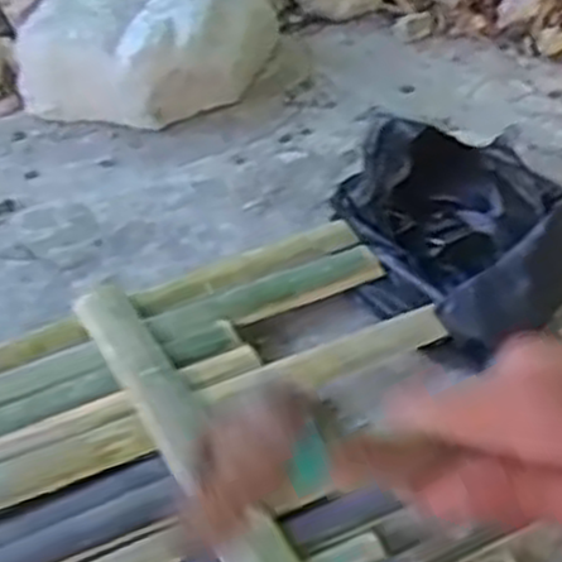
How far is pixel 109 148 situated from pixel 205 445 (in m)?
0.751

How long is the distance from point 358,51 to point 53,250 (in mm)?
427

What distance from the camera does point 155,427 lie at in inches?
24.40

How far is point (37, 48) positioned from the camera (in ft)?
3.269

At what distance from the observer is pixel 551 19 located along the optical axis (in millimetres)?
1053

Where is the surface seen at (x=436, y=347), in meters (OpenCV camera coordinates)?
(0.107, 0.046, 0.671)

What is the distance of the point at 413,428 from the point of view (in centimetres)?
33.4

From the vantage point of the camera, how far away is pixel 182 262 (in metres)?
0.815

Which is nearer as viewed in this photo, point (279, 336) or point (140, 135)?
point (279, 336)

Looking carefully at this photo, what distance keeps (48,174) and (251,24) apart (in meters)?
0.262

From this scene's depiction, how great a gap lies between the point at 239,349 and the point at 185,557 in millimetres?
169

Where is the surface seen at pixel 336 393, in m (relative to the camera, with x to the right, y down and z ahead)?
(0.038, 0.076, 0.661)

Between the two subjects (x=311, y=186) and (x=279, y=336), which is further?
(x=311, y=186)

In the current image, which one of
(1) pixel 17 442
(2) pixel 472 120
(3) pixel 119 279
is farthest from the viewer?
(2) pixel 472 120

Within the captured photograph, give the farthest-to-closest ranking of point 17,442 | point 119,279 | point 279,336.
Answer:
point 119,279, point 279,336, point 17,442

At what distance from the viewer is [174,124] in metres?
1.021

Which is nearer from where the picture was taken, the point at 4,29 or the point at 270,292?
the point at 270,292

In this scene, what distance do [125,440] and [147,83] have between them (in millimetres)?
454

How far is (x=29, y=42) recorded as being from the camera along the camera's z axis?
100.9cm

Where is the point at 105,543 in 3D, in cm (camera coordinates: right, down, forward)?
(-9.8, 14.7, 56.3)

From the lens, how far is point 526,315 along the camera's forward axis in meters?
0.660

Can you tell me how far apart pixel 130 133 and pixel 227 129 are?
0.346ft

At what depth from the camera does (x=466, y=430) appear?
0.333 metres
